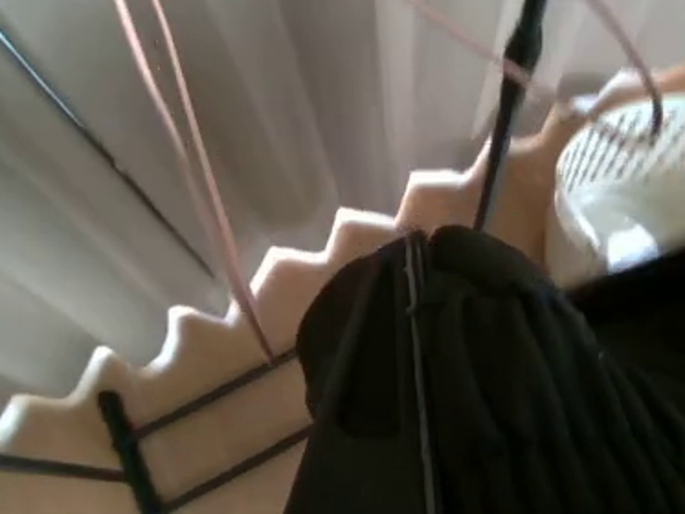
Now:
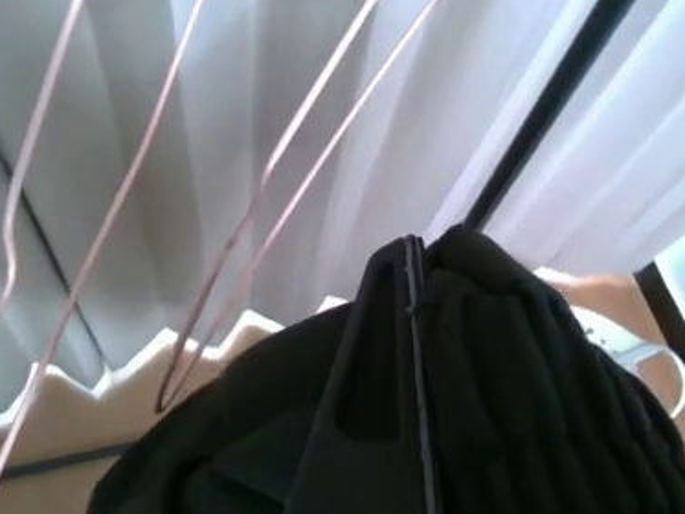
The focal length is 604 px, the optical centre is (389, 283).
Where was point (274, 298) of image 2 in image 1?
[360, 186]
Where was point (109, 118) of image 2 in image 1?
[149, 47]
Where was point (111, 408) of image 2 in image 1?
[248, 330]
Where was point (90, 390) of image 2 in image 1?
[223, 319]
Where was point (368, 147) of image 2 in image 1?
out of view
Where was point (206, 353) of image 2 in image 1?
[316, 259]
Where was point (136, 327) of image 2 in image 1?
[245, 251]
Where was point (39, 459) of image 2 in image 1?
[205, 392]
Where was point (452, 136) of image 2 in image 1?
out of view
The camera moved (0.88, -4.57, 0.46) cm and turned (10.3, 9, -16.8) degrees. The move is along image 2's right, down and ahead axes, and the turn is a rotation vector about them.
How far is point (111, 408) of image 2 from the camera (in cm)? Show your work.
In image 1: (248, 330)
Lens distortion: small
Without the rotation = (248, 330) rotated by (-10.3, -9, 16.8) degrees = (114, 385)
Parallax in y = 385 − 408 = -23 px
Pixels from centre = 385 − 283 = 102 px
Depth = (focal length × move down − pixels from centre × move ahead) / parallax = (604 × (-4.57) − 102 × 0.46) / (-23) = (-2760.28 − 46.92) / (-23) = -2807.2 / (-23) = 122.1 cm
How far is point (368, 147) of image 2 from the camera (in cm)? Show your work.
In image 1: out of view, so can't triangulate
Estimated depth ≈ 93.4 cm
